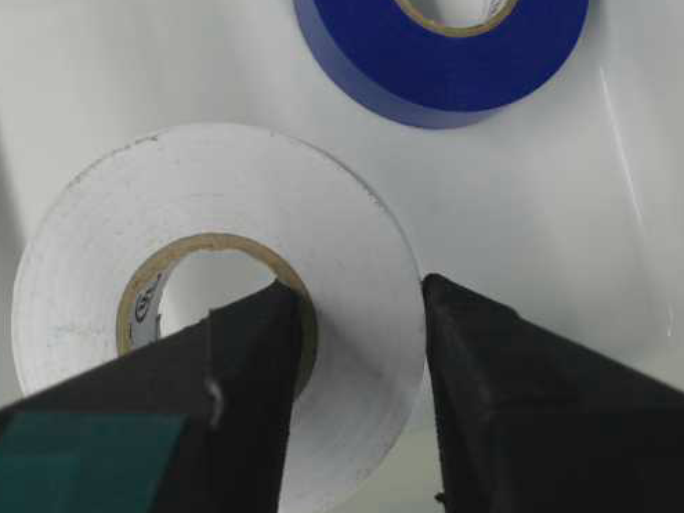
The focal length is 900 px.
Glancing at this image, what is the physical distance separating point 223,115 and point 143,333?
9.2cm

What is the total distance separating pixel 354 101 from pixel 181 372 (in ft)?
0.479

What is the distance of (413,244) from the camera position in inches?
9.26

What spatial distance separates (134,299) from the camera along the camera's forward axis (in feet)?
0.467

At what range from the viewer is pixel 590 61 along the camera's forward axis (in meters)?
0.250

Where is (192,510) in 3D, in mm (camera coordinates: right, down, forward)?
(-14, 24, 84)

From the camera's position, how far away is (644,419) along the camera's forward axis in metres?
0.086

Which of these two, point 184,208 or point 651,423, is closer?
point 651,423

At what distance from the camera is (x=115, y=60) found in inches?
8.86

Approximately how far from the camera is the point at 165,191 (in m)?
0.139

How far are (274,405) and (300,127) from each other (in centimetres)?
11.8

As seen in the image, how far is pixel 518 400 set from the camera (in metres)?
0.093

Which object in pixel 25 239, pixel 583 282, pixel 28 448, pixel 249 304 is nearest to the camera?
pixel 28 448

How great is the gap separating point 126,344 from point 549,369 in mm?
72

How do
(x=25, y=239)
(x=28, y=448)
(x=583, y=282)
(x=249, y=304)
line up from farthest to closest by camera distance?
(x=583, y=282) > (x=25, y=239) > (x=249, y=304) > (x=28, y=448)

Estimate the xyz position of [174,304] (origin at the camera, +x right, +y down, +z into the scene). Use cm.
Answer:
(-4.0, 1.2, 21.9)

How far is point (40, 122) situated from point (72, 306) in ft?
0.303

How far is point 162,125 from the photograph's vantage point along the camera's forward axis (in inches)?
8.89

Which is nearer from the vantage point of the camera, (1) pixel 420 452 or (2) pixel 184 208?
(2) pixel 184 208

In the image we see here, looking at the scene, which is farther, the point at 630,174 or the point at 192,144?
the point at 630,174

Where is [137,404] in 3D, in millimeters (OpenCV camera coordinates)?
(-21, 15, 92)

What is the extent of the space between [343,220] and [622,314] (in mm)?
134

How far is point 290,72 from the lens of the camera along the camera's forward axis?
23.4cm
